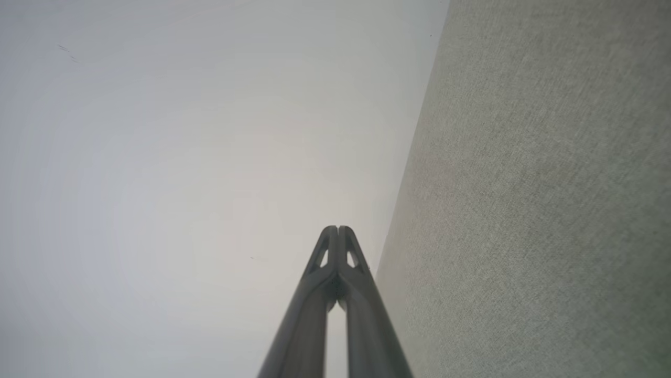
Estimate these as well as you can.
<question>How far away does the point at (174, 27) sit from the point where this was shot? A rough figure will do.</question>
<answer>457 mm</answer>
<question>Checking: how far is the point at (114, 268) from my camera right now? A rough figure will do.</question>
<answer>678 mm</answer>
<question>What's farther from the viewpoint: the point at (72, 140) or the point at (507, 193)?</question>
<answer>the point at (72, 140)</answer>
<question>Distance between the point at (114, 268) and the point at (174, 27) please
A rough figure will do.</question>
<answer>617 mm</answer>
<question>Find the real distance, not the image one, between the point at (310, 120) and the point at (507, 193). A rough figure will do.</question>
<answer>460 mm</answer>
